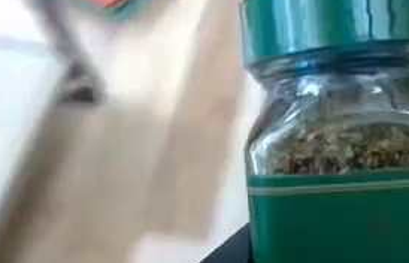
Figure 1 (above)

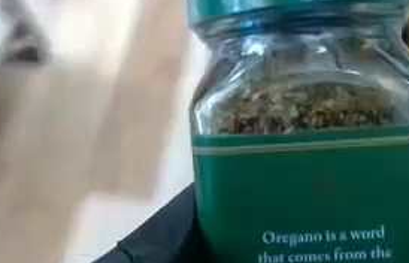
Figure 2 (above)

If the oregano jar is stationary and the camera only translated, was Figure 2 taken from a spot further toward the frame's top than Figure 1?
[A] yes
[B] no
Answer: B
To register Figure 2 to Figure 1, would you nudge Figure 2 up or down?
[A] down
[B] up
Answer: A
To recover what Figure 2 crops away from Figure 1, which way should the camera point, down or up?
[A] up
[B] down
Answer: A
